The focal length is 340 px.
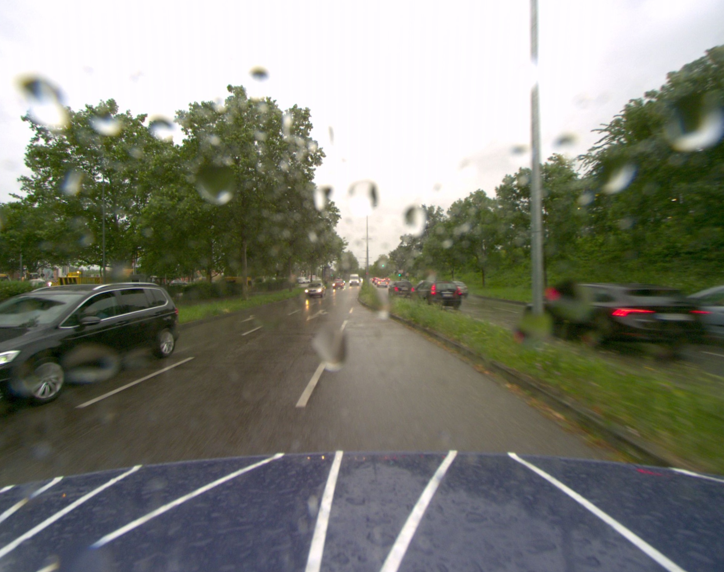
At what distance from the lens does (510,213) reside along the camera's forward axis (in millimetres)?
26398

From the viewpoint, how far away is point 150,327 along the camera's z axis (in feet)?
21.4

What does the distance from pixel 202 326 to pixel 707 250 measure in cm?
3073

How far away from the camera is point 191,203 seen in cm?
1883

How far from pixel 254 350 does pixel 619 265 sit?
31.2 meters

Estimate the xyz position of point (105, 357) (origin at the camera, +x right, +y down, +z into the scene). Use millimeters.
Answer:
(-4297, 1191, 5343)

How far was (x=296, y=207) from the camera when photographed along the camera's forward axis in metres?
24.0

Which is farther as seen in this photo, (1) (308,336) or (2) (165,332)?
(1) (308,336)

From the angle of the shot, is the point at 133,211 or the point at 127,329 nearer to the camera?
the point at 127,329

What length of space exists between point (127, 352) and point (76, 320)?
1.08 m

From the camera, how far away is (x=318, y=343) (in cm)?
909

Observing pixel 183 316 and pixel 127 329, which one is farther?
pixel 183 316

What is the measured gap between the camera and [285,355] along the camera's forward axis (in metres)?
7.65

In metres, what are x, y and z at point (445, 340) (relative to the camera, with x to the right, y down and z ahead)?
(1.97, 1.32, 8.29)

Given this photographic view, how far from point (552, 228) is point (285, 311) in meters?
23.1

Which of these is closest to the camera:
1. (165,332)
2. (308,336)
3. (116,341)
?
(116,341)

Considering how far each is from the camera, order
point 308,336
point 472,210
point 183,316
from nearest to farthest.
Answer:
point 308,336 → point 183,316 → point 472,210

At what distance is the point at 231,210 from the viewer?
1961cm

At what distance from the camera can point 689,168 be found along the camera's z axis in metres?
15.0

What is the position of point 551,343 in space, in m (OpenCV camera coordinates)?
(4.95, 1.50, 9.22)

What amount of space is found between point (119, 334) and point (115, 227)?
86.5ft

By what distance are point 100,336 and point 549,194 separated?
27932mm

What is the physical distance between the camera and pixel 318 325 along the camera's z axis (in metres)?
12.7
